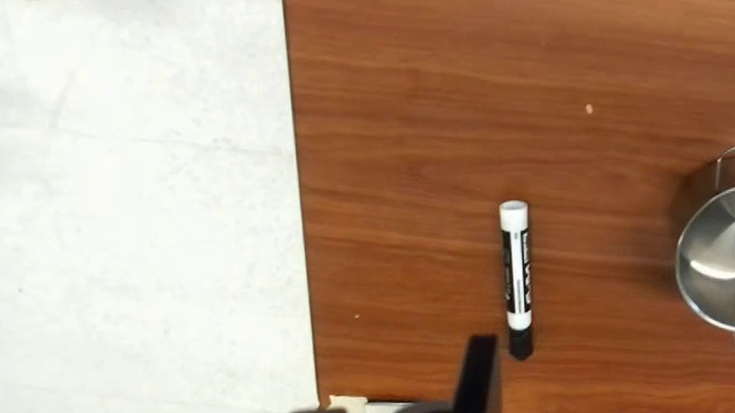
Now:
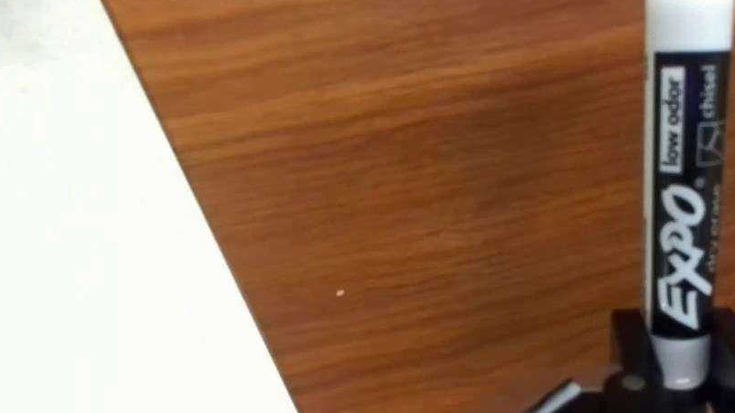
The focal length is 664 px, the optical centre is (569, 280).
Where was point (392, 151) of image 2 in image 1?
[402, 265]
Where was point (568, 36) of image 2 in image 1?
[494, 244]
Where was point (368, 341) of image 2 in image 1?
[362, 342]
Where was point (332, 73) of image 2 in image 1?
[387, 228]
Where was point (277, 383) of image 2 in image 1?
[310, 348]
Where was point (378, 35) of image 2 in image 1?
[412, 220]
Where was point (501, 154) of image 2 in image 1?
[451, 280]
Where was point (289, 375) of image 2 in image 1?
[318, 346]
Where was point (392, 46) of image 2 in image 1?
[416, 225]
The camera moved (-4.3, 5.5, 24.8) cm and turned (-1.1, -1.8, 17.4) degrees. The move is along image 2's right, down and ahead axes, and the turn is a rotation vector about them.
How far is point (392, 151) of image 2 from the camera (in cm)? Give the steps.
Match in image 1: (402, 265)
Lens distortion: small
With the camera's turn undone = (402, 265) rotated by (1.1, 1.8, -17.4) degrees = (425, 300)
Shift in y = 300 - 151 = 149 px
Pixels from centre = 300 - 280 = 20 px
Depth = (focal length · move down - pixels from centre · move ahead) / shift = (664 · 5.5 - 20 · 24.8) / 149 = (3652 - 496) / 149 = 3156 / 149 = 21.2 cm
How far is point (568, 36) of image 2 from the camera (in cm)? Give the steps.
Match in image 1: (494, 244)
Lens distortion: small
With the camera's turn undone = (494, 244) rotated by (1.1, 1.8, -17.4) degrees = (505, 252)
Shift in y = 252 - 36 = 216 px
Pixels from centre = 252 - 280 = -28 px
Depth = (focal length · move down - pixels from centre · move ahead) / shift = (664 · 5.5 - (-28) · 24.8) / 216 = (3652 - (-694.4)) / 216 = 4346.4 / 216 = 20.1 cm
